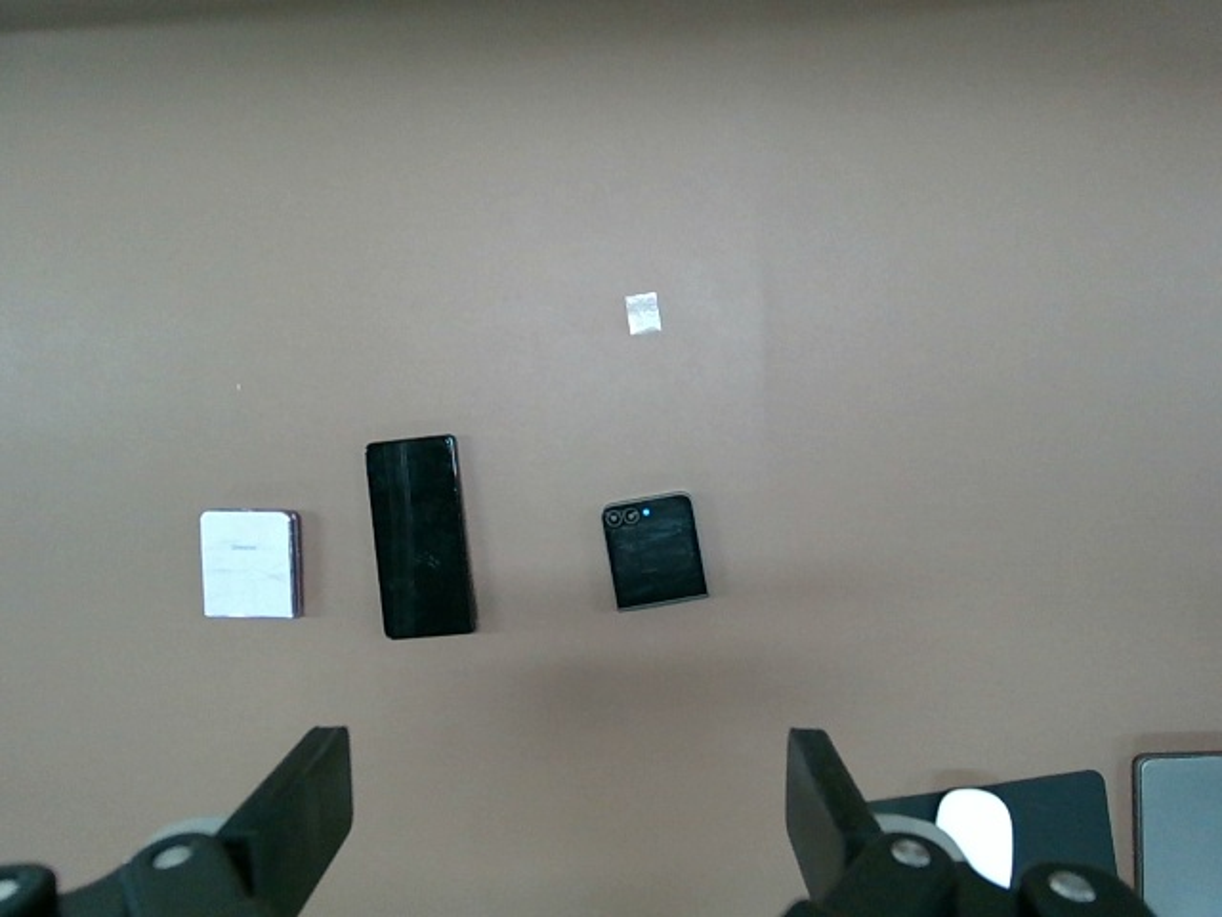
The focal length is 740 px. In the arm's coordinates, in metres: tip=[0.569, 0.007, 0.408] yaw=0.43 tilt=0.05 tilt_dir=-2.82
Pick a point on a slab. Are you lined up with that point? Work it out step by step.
Slab: pixel (422, 537)
Where the gripper would land: (632, 502)
Gap right in the picture ≈ -0.165 m
Gap up in the picture ≈ -0.024 m
Picture right, in the arm's axes = (cos(yaw), sin(yaw)) = (cos(0.43), sin(0.43)) = (0.909, 0.417)
Picture up, in the arm's axes = (-sin(yaw), cos(yaw)) = (-0.417, 0.909)
Move = gap right × picture right + gap up × picture up = -0.165 × (0.909, 0.417) + (-0.024) × (-0.417, 0.909) = (-0.140, -0.091) m
Goal = tip + move = (0.569, 0.007) + (-0.140, -0.091) = (0.429, -0.084) m
Length of the move = √((-0.140)² + (-0.091)²) = 0.167 m
Lined up (within 0.02 m)? 0.167 ≥ 0.02, so no
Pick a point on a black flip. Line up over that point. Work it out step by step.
Black flip: pixel (655, 551)
Where the gripper would land: (632, 502)
Gap right in the picture ≈ 0.018 m
Gap up in the picture ≈ -0.038 m
Picture right, in the arm's axes = (cos(yaw), sin(yaw)) = (cos(0.43), sin(0.43)) = (0.909, 0.417)
Picture up, in the arm's axes = (-sin(yaw), cos(yaw)) = (-0.417, 0.909)
Move = gap right × picture right + gap up × picture up = 0.018 × (0.909, 0.417) + (-0.038) × (-0.417, 0.909) = (0.032, -0.027) m
Goal = tip + move = (0.569, 0.007) + (0.032, -0.027) = (0.601, -0.020) m
Length of the move = √(0.032² + (-0.027)²) = 0.042 m
Lined up before the move (within 0.02 m)? 0.042 ≥ 0.02, so no
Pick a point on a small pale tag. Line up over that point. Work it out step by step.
Small pale tag: pixel (642, 314)
Where the gripper would land: (632, 502)
Gap right in the picture ≈ 0.011 m
Gap up in the picture ≈ 0.144 m
Picture right, in the arm's axes = (cos(yaw), sin(yaw)) = (cos(0.43), sin(0.43)) = (0.909, 0.417)
Picture up, in the arm's axes = (-sin(yaw), cos(yaw)) = (-0.417, 0.909)
Move = gap right × picture right + gap up × picture up = 0.011 × (0.909, 0.417) + 0.144 × (-0.417, 0.909) = (-0.050, 0.135) m
Goal = tip + move = (0.569, 0.007) + (-0.050, 0.135) = (0.519, 0.142) m
Length of the move = √((-0.050)² + 0.135²) = 0.144 m
Lined up before the move (within 0.02 m)? 0.144 ≥ 0.02, so no
